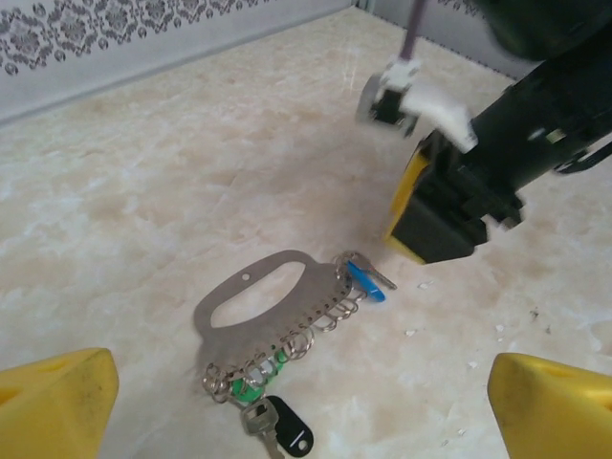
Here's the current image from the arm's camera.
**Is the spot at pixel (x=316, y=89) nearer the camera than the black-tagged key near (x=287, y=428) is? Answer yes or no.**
no

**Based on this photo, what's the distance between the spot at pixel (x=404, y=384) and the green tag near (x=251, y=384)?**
12.1 centimeters

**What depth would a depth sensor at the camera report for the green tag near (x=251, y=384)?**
28.8 centimeters

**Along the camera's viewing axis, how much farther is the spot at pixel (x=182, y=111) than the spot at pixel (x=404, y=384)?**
21.0 centimeters

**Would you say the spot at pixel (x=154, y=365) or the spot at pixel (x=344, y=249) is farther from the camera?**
the spot at pixel (x=344, y=249)

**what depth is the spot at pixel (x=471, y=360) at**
31.2 centimeters

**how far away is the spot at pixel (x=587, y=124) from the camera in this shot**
20.2 centimeters

